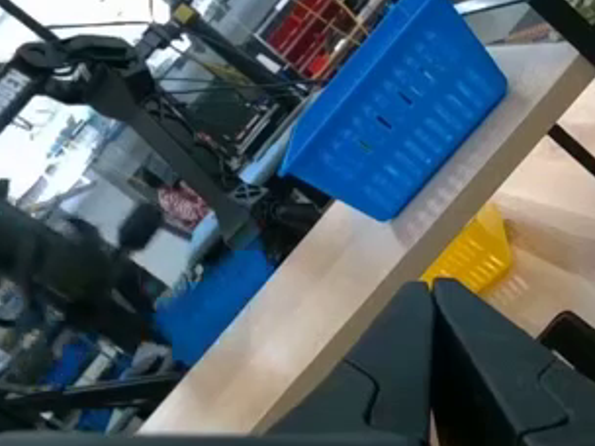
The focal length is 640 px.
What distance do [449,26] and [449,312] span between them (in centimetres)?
20.2

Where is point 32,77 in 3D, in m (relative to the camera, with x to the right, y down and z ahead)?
(-0.285, -0.159, 0.710)

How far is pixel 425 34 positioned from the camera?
260 mm

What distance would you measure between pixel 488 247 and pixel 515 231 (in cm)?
3.4

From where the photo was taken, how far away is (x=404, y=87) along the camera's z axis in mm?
269

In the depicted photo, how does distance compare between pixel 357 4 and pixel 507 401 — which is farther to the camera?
pixel 357 4

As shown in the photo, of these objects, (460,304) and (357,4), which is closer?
(460,304)

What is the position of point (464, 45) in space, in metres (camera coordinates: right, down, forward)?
(0.073, -0.077, 0.264)

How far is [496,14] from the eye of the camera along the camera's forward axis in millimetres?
312

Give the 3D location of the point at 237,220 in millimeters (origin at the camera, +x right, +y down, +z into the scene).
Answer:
(-66, -4, 740)

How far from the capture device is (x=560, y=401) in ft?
0.197

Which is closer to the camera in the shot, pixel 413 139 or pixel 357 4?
pixel 413 139

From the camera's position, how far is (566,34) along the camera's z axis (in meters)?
0.241

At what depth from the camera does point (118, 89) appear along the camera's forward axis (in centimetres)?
75.5

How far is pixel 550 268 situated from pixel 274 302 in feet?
0.653

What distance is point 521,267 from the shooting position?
474 millimetres

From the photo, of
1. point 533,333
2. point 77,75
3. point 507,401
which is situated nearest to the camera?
point 507,401

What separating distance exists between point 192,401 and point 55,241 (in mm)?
244

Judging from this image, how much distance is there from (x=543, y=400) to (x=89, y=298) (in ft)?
1.860

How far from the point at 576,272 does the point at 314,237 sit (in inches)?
7.00

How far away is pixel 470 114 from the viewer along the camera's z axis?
0.278 meters

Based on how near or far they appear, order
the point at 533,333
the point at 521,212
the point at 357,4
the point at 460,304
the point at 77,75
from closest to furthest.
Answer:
the point at 460,304
the point at 533,333
the point at 521,212
the point at 77,75
the point at 357,4

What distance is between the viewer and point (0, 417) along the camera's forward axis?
0.790 meters
